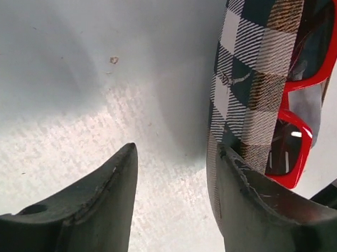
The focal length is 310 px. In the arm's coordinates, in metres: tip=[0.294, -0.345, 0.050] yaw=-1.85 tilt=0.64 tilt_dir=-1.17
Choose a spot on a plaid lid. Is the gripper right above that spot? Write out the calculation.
Plaid lid: pixel (257, 62)
Spot straight below the gripper: (143, 117)
Gap right in the picture ~ 0.024 m
Gap up in the picture ~ 0.046 m
Picture right, in the arm's axes = (cos(yaw), sin(yaw)) = (cos(-1.85), sin(-1.85)) = (-0.276, -0.961)
Picture up, in the arm's axes = (-sin(yaw), cos(yaw)) = (0.961, -0.276)
Move = gap right * picture right + gap up * picture up = 0.024 * (-0.276, -0.961) + 0.046 * (0.961, -0.276) = (0.038, -0.036) m
Goal = tip + move = (0.294, -0.345) + (0.038, -0.036) = (0.332, -0.381) m
Length of the move = sqrt(0.038**2 + (-0.036)**2) = 0.052 m
Lined up (within 0.02 m)? 0.052 >= 0.02, so no
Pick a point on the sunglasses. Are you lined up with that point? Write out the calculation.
Sunglasses: pixel (325, 20)
Spot straight below the gripper: (143, 117)
Gap right in the picture ~ 0.082 m
Gap up in the picture ~ 0.055 m
Picture right, in the arm's axes = (cos(yaw), sin(yaw)) = (cos(-1.85), sin(-1.85)) = (-0.276, -0.961)
Picture up, in the arm's axes = (-sin(yaw), cos(yaw)) = (0.961, -0.276)
Move = gap right * picture right + gap up * picture up = 0.082 * (-0.276, -0.961) + 0.055 * (0.961, -0.276) = (0.030, -0.094) m
Goal = tip + move = (0.294, -0.345) + (0.030, -0.094) = (0.324, -0.439) m
Length of the move = sqrt(0.030**2 + (-0.094)**2) = 0.099 m
Lined up (within 0.02 m)? 0.099 >= 0.02, so no
